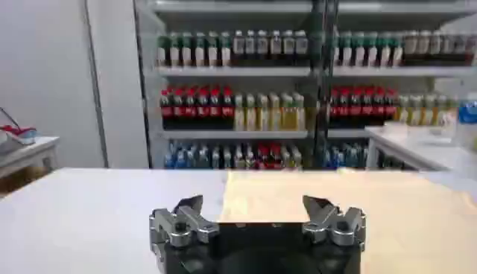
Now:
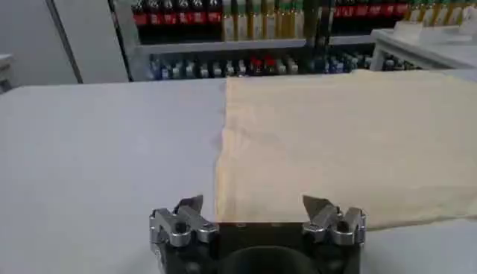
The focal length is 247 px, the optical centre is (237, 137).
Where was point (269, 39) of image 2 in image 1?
[275, 131]
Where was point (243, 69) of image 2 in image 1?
[250, 155]
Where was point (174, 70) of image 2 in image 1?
[188, 153]
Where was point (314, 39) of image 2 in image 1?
[314, 132]
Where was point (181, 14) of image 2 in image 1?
[200, 108]
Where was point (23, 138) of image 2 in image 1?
[58, 215]
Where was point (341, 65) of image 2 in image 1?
[342, 154]
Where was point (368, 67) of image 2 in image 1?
[366, 158]
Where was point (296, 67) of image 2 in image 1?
[299, 155]
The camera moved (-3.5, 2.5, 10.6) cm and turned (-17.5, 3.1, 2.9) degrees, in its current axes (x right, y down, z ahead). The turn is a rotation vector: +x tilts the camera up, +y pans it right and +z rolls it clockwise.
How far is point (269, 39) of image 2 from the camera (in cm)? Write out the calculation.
Same point in image 1: (275, 131)
Lens distortion: small
Without the rotation = (275, 131) rotated by (17.5, -3.1, -2.9) degrees = (261, 51)
Parallax in y = 51 - 39 = 12 px
Pixels from centre = 51 - 137 = -86 px
Depth = (focal length * move down - pixels from centre * move ahead) / parallax = (247 * 2.5 - (-86) * 10.6) / 12 = (617.5 - (-911.6)) / 12 = 1529.1 / 12 = 127.4 cm
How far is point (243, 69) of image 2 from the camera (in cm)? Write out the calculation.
Same point in image 1: (250, 155)
Lens distortion: small
Without the rotation = (250, 155) rotated by (17.5, -3.1, -2.9) degrees = (236, 78)
Parallax in y = 78 - 69 = 9 px, too small to triangulate
Estimated depth ≈ 133.6 cm
